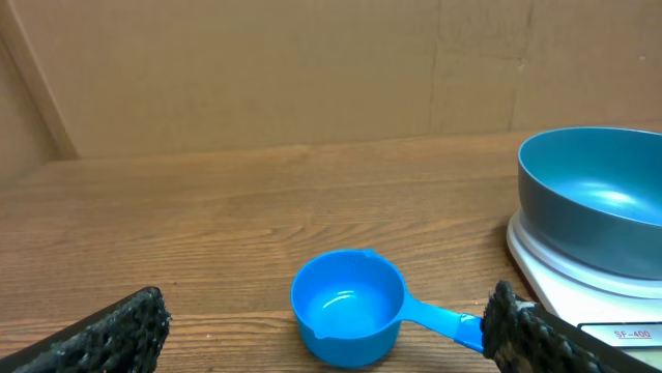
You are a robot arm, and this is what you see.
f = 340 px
**How far is the point at 631,176 from the point at 106,126, in cm? Roughly is fine.**
77

**the depth at the point at 412,55, in cm? Roughly is fine.**
55

**distance from camera to the point at 631,176, in cm? Roughly is fine.**
33

**Who's closer to the camera, the point at 309,94 or the point at 558,151?**
point at 558,151

**Is the camera closer to the point at 625,108 than to the point at 544,345?**
nope

